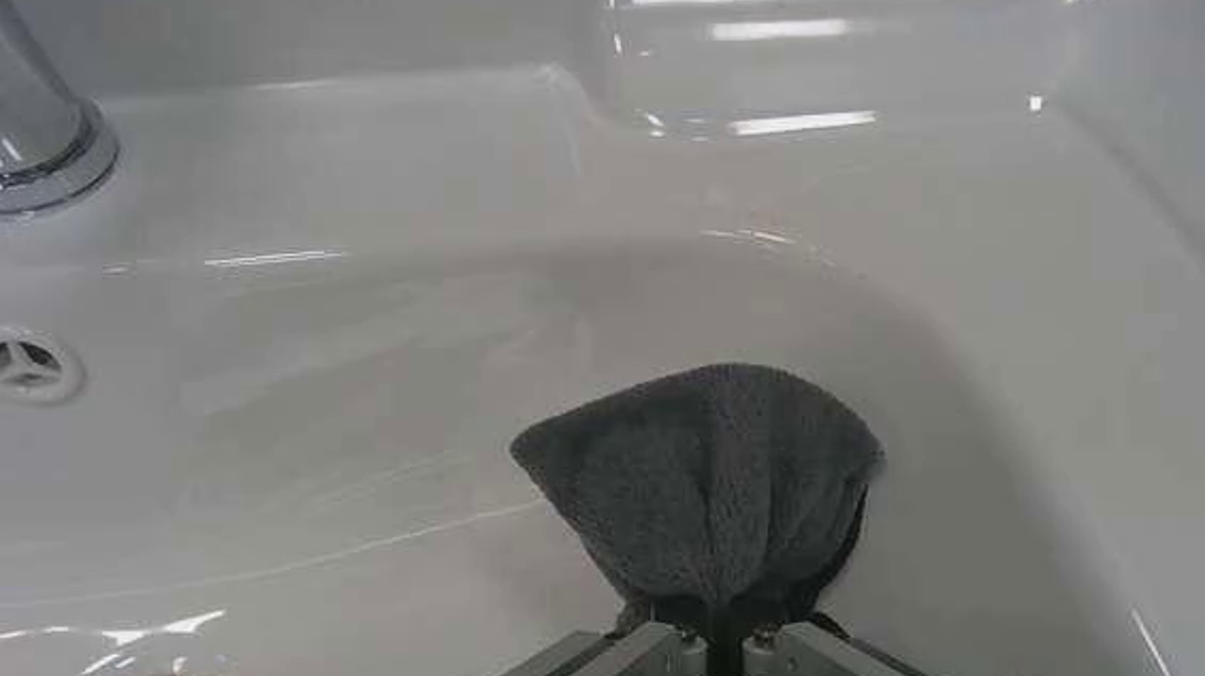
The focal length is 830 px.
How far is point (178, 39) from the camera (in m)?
0.261
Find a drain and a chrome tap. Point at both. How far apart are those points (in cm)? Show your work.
Drain: pixel (39, 372), depth ≈ 23.5 cm
Chrome tap: pixel (58, 148), depth ≈ 24.4 cm
Gap across the image ≈ 6.7 cm
Depth gap = 24.4 − 23.5 = 0.9 cm
Total distance = √(gap across the image² + depth gap²) = √(6.7² + 0.9²) = 6.8 cm
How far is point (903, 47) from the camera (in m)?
0.274
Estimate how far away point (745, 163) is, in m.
0.256
